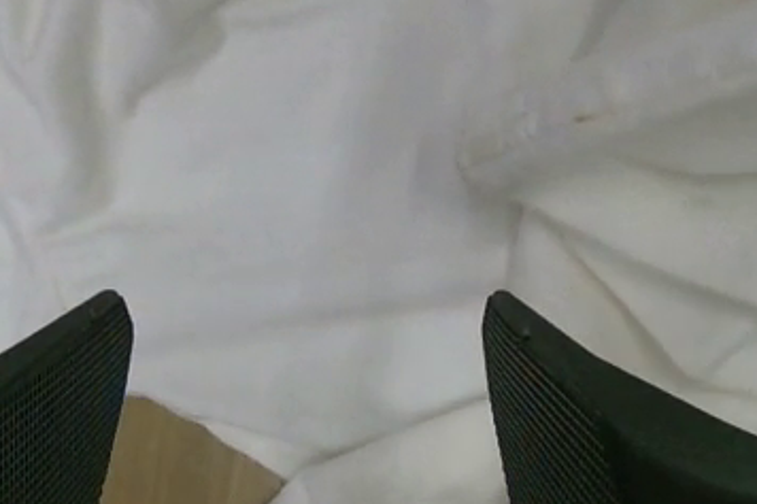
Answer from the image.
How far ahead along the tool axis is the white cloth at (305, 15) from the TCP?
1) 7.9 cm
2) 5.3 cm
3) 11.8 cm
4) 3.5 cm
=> 3
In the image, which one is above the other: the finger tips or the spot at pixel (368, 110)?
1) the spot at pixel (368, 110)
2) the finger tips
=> 1
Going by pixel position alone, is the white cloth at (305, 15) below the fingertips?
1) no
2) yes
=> 1
